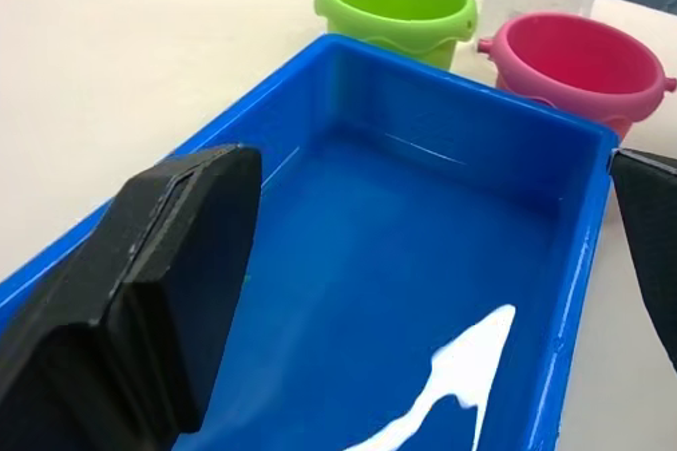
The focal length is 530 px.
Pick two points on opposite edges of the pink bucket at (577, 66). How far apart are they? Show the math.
Physical size: about 11.6 cm
Opposite edges: (497, 33), (662, 101)
Size in pixels = sqrt((662 - 497)^2 + (101 - 33)^2) = 178 px
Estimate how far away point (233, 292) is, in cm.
8.4
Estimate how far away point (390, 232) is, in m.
0.317
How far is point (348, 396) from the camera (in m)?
0.240
